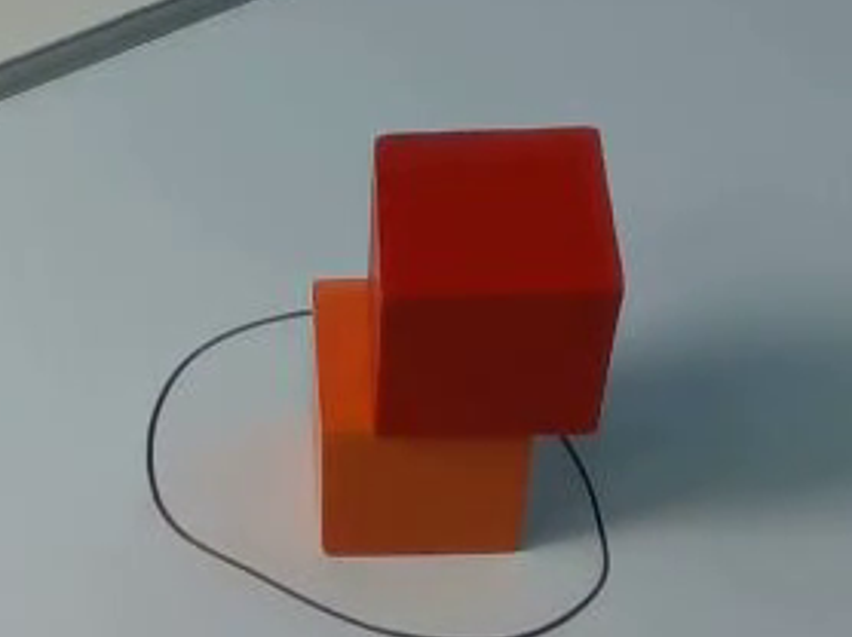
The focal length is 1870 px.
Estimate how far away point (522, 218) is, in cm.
40.2
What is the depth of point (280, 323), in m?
0.522
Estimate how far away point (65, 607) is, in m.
0.463
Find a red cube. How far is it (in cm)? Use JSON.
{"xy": [494, 258], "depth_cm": 39.6}
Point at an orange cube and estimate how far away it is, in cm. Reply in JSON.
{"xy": [399, 497], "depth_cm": 44.9}
